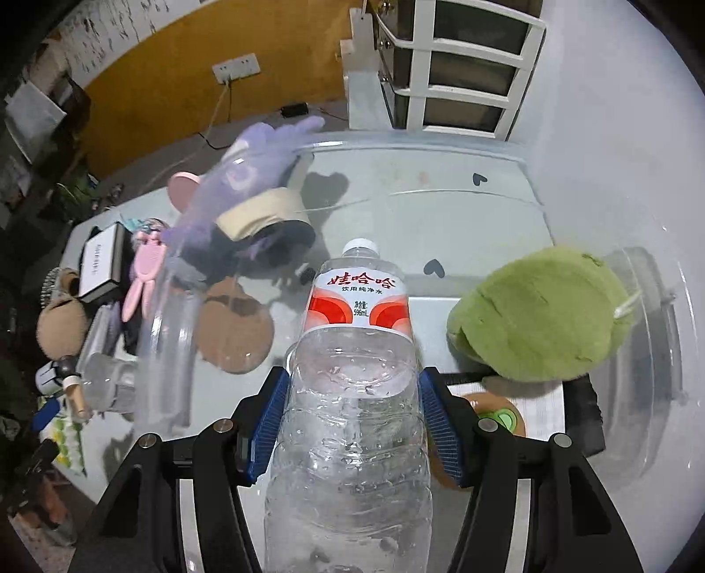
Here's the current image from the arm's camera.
Between point [469, 90] and point [564, 145], the one lying at greater depth is point [469, 90].
Point [280, 215] lies at roughly 0.224 m from the camera.
Point [248, 288] has a depth from the camera of 0.346 m.
The distance from point [564, 145] to point [469, 90] is 0.181 m.
The straight-line distance between point [320, 108] and point [141, 310] is 0.857 m.
Point [141, 310] sits 0.300 m from the camera.
